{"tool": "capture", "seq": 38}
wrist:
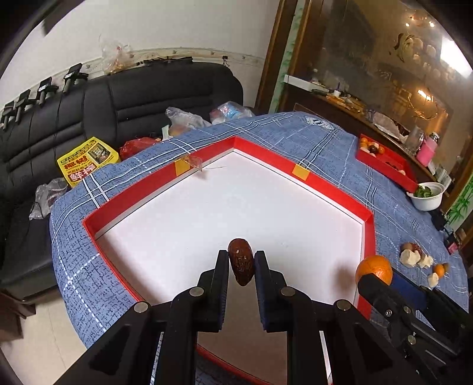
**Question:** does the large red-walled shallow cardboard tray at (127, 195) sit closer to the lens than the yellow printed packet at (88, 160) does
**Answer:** yes

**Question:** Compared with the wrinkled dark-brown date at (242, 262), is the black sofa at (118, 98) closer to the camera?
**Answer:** no

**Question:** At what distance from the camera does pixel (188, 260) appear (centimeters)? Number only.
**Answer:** 15.3

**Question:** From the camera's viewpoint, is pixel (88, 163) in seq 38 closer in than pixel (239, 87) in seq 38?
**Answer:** yes

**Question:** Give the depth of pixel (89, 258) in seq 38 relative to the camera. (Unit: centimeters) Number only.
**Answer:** 12.3

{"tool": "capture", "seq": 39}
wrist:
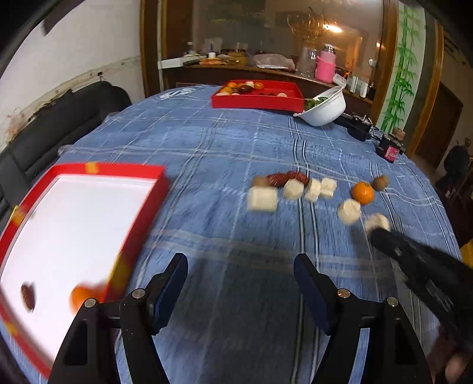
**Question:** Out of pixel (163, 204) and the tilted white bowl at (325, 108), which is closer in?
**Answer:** pixel (163, 204)

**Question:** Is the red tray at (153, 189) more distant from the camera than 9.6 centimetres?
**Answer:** yes

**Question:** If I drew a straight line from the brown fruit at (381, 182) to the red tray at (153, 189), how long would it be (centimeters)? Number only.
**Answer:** 32.2

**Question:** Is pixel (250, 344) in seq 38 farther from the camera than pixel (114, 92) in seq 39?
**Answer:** no

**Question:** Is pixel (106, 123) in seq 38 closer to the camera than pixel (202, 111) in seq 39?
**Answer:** no

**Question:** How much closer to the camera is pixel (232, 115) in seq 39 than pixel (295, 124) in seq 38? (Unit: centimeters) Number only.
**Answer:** 12.4

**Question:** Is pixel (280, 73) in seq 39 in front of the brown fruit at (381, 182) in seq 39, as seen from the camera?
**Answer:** no

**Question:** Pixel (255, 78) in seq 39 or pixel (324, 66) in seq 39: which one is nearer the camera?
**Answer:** pixel (324, 66) in seq 39

